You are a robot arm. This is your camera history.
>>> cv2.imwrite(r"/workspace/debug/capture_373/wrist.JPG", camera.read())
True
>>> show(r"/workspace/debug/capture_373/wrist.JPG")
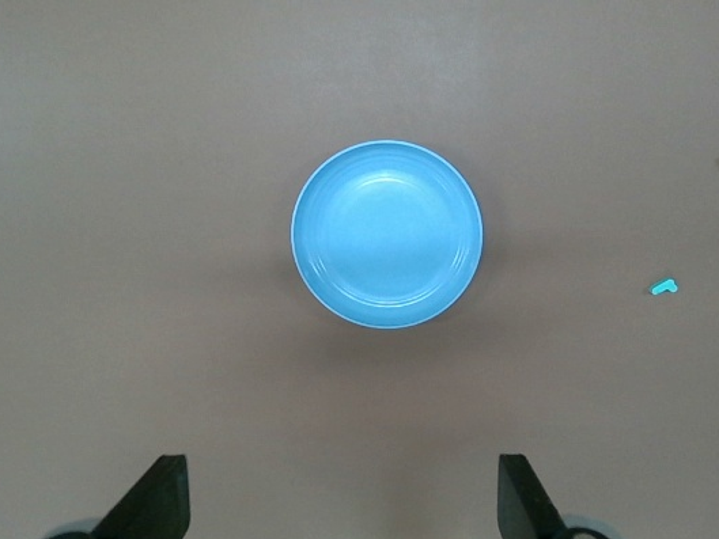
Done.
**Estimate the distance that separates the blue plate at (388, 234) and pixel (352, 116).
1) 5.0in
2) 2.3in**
1) 5.0in

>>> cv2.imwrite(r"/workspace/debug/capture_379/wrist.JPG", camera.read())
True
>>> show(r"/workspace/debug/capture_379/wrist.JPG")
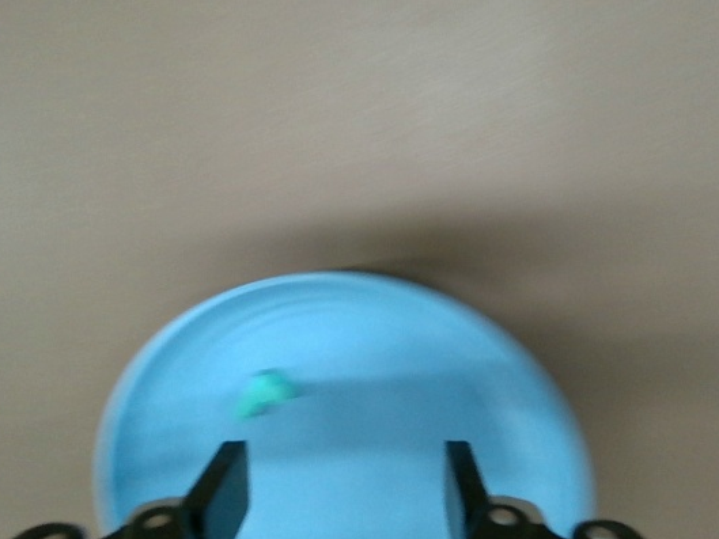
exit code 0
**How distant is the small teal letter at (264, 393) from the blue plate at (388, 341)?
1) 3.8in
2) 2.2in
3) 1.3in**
2) 2.2in

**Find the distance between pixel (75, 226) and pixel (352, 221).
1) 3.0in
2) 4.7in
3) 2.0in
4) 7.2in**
2) 4.7in

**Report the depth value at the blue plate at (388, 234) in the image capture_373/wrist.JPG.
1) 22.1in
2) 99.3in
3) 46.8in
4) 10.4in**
1) 22.1in

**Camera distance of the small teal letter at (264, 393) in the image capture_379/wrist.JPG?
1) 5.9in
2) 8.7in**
2) 8.7in

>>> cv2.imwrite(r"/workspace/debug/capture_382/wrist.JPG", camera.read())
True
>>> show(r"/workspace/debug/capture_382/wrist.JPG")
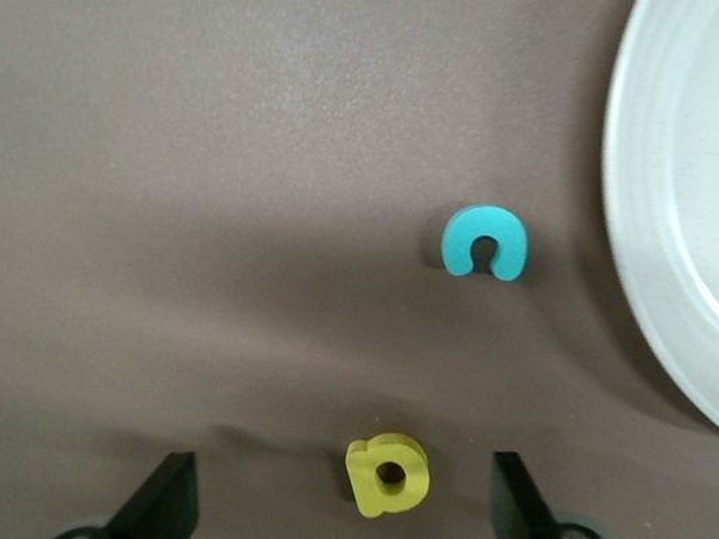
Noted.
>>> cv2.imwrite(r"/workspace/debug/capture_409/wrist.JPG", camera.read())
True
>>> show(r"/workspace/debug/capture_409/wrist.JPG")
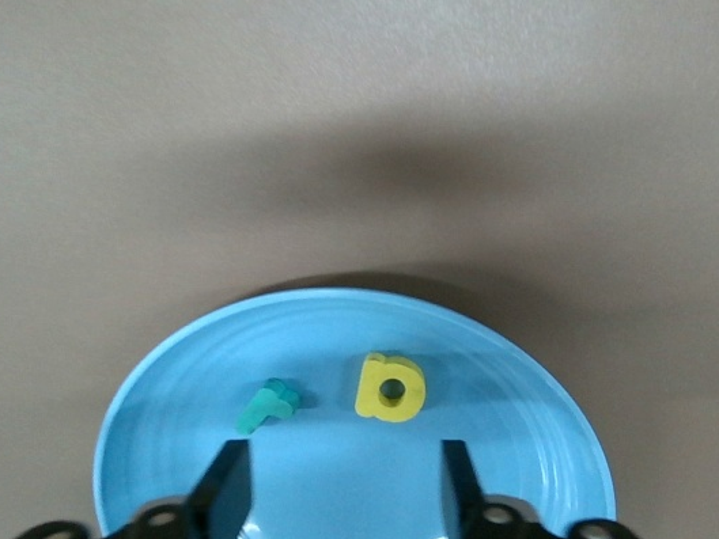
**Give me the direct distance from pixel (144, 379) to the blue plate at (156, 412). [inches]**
0.7in

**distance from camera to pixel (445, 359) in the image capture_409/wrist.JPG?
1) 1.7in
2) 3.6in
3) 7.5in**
3) 7.5in

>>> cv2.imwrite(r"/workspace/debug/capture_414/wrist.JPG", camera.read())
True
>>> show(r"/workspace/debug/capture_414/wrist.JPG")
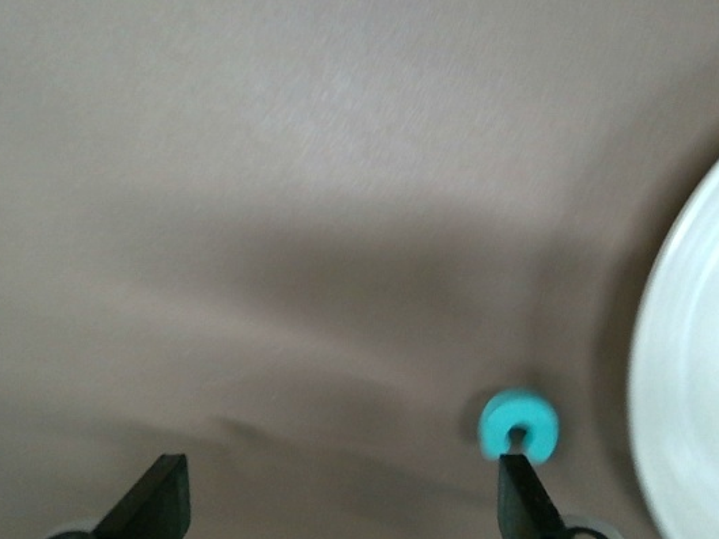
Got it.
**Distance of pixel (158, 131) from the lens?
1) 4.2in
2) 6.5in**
2) 6.5in

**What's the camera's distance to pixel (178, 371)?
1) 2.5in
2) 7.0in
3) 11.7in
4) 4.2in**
2) 7.0in

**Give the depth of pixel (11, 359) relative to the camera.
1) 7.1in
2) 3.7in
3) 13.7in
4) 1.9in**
1) 7.1in

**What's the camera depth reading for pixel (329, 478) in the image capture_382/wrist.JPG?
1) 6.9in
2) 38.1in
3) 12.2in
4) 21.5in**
1) 6.9in

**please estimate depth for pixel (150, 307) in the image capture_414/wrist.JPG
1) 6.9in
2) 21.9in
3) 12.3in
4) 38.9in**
1) 6.9in

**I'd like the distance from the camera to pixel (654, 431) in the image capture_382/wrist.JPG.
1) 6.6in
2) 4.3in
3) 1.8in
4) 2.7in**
1) 6.6in

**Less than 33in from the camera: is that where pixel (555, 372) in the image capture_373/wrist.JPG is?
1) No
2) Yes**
2) Yes

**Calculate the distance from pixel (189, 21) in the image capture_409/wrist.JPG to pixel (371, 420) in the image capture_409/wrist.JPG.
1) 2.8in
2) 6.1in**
2) 6.1in

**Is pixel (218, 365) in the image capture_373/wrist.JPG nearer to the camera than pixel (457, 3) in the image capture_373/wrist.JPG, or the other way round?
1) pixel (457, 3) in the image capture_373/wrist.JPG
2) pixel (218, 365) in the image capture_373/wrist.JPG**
1) pixel (457, 3) in the image capture_373/wrist.JPG

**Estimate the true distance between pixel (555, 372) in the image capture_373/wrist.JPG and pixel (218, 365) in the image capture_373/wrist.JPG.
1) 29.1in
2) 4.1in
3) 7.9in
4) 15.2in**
4) 15.2in

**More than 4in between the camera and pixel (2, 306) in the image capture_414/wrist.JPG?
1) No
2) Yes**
2) Yes

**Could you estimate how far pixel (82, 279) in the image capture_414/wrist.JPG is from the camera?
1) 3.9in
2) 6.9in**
2) 6.9in

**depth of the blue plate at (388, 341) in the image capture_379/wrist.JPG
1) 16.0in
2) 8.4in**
2) 8.4in

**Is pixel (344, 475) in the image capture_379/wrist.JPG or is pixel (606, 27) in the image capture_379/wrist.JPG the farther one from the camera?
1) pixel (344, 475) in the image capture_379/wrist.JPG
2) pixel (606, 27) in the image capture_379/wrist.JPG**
1) pixel (344, 475) in the image capture_379/wrist.JPG

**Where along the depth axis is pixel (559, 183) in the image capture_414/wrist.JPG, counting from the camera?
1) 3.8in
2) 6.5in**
2) 6.5in

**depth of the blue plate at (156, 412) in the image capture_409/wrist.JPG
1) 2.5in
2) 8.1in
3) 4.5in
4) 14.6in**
2) 8.1in

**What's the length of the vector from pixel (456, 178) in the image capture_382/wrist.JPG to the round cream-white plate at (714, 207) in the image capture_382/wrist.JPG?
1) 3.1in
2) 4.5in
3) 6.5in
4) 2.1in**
1) 3.1in

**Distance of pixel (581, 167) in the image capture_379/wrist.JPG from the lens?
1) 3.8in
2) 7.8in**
2) 7.8in

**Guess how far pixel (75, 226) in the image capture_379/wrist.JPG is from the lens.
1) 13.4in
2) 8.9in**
2) 8.9in

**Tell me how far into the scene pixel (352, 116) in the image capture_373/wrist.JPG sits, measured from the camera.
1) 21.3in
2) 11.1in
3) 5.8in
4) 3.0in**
1) 21.3in

